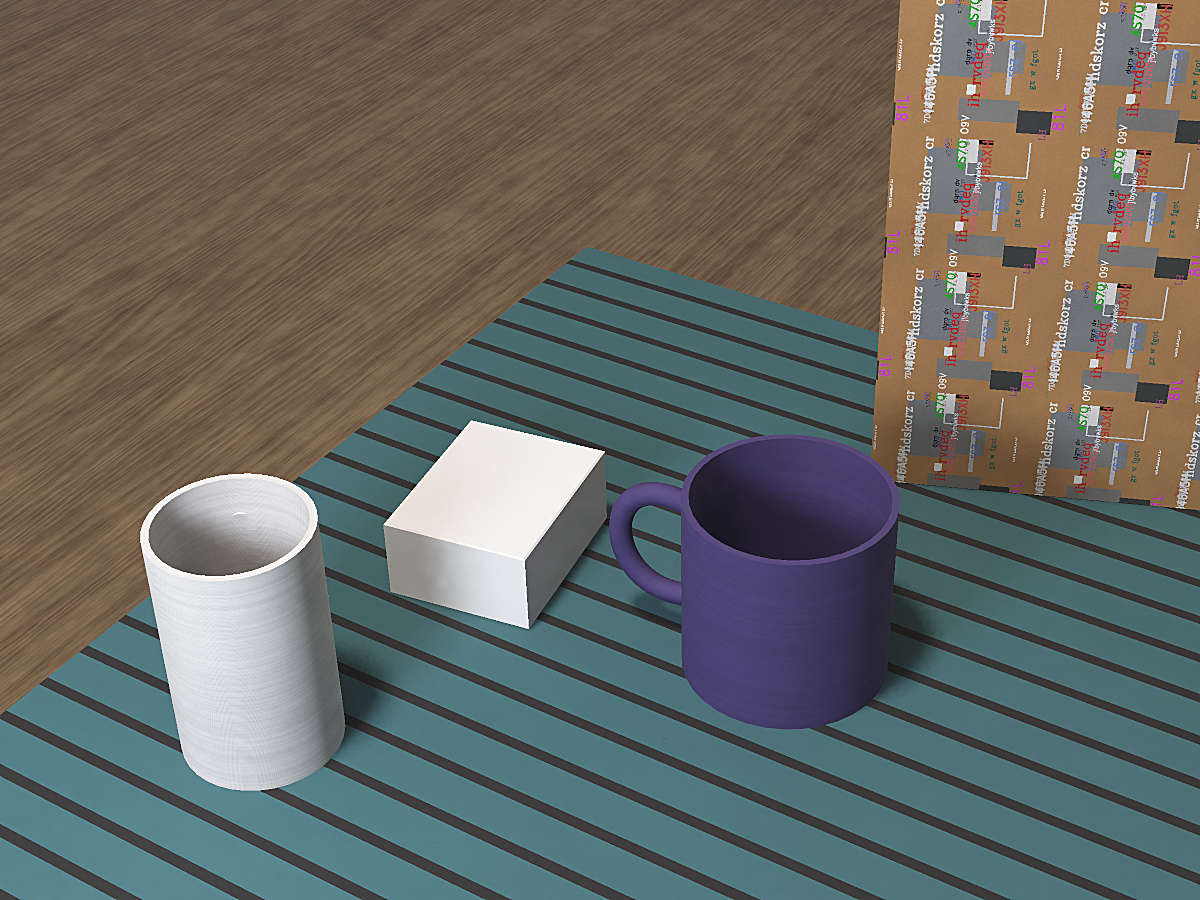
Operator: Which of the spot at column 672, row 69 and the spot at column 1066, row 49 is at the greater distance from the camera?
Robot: the spot at column 672, row 69
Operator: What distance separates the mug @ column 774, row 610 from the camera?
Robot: ~797 millimetres
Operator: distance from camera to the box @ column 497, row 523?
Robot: ~886 millimetres
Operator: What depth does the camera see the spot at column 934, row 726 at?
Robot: ~832 millimetres
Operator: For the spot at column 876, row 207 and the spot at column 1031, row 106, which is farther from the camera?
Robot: the spot at column 876, row 207
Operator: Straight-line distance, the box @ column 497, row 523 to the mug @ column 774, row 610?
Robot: ~147 millimetres
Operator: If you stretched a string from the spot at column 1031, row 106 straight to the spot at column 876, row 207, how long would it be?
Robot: ~2195 millimetres
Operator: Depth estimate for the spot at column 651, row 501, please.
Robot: ~845 millimetres
